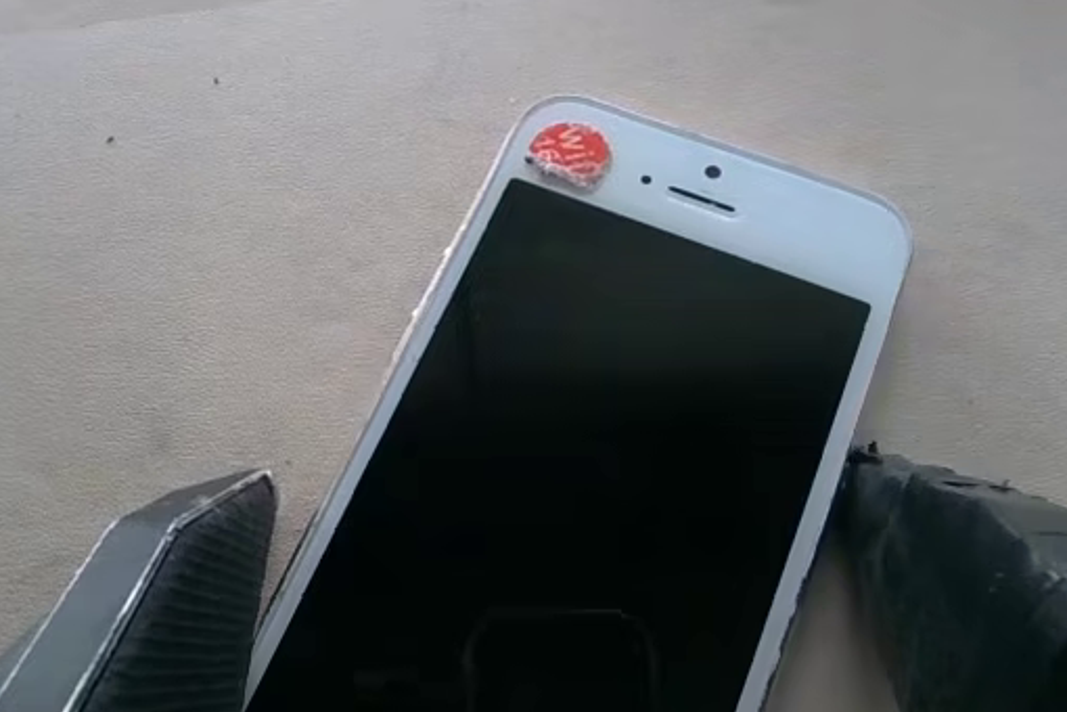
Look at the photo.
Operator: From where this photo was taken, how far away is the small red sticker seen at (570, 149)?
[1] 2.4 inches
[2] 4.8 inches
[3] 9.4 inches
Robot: [2] 4.8 inches
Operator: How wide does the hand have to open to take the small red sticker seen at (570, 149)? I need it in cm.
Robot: 1.1 centimeters
